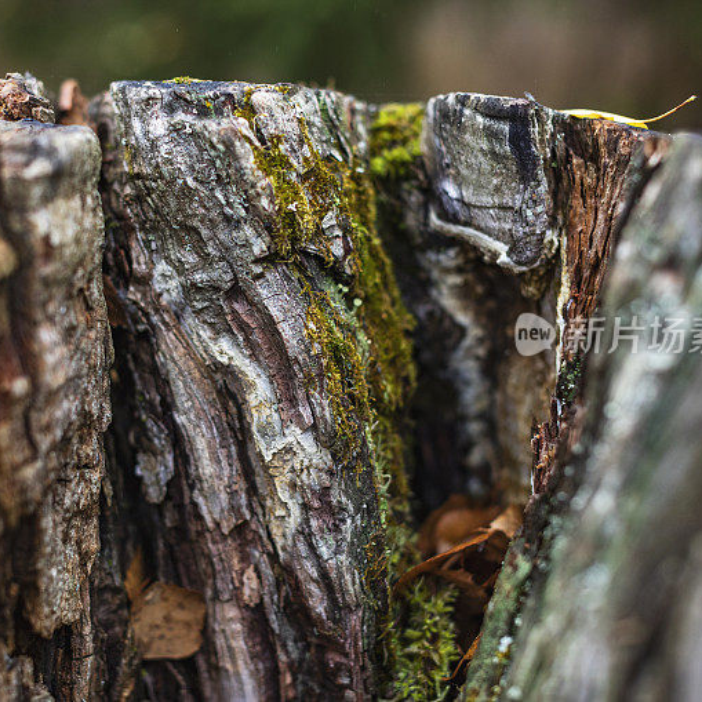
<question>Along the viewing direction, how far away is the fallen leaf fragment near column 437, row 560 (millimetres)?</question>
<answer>Approximately 259 millimetres.</answer>
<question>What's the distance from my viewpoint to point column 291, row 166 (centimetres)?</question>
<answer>Maybe 24.2 centimetres.</answer>
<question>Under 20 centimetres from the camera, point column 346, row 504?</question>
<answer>nope</answer>
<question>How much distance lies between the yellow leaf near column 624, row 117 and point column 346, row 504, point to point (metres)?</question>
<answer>It's about 0.138 metres.</answer>
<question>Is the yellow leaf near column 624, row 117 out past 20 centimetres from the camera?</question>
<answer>yep</answer>
